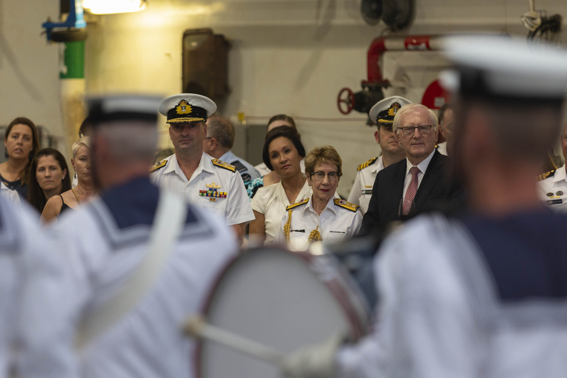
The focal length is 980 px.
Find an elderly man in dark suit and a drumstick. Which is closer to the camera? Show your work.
Elderly man in dark suit: pixel (412, 174), depth ≈ 457.7 cm
Drumstick: pixel (230, 340), depth ≈ 276.6 cm
Comparison: 276.6 < 457.7
Closer to the camera: drumstick
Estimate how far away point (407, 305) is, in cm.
249.1
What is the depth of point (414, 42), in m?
6.860
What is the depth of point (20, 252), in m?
2.741
